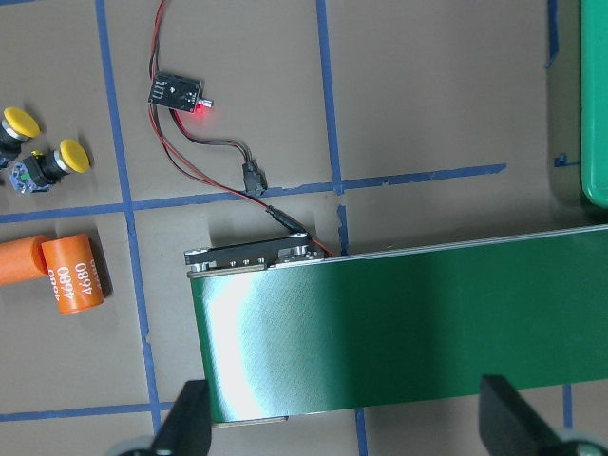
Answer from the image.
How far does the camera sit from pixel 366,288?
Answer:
Approx. 43.1cm
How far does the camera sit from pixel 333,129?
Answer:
Approx. 48.9cm
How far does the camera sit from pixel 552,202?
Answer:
Approx. 48.8cm
